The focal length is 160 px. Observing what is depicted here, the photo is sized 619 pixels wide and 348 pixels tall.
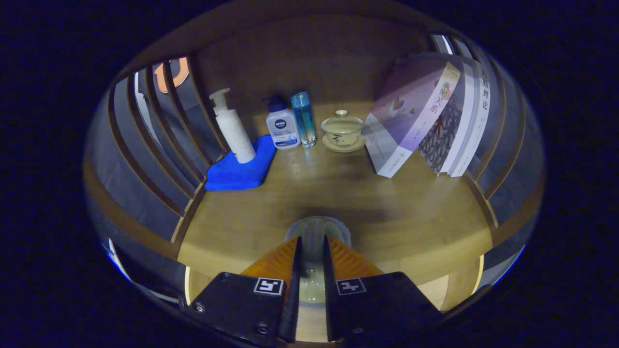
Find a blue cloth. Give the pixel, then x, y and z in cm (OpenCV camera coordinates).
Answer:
(239,169), at (-13.7, -1.3, 26.4)

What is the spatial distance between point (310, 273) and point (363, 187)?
0.16 m

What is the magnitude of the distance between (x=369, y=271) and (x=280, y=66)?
0.35 metres

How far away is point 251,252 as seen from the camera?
0.17 m

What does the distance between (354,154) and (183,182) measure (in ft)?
1.09

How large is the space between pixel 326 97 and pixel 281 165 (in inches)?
6.97

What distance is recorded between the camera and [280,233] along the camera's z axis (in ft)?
0.62

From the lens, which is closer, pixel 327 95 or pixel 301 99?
pixel 301 99

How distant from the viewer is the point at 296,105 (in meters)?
0.24

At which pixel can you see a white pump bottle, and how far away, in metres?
(233, 127), 0.245 metres

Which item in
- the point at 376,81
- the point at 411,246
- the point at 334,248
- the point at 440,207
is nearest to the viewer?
the point at 334,248

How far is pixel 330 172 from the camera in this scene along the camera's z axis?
10.23 inches

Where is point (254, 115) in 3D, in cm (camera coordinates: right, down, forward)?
(-13.0, -15.3, 29.8)

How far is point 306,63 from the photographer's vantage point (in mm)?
208

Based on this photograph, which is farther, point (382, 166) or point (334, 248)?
point (382, 166)

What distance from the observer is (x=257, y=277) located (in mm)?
70

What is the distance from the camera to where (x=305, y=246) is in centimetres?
13.0

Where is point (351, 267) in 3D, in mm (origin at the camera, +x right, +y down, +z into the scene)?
(25, 70, 84)

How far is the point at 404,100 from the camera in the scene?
0.17m

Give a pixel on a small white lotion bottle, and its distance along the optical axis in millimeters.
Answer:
[282, 125], 283 millimeters

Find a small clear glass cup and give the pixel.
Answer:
(316,232)

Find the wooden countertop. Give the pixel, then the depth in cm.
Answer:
(411, 212), 17.7 cm

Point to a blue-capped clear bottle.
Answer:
[303, 117]
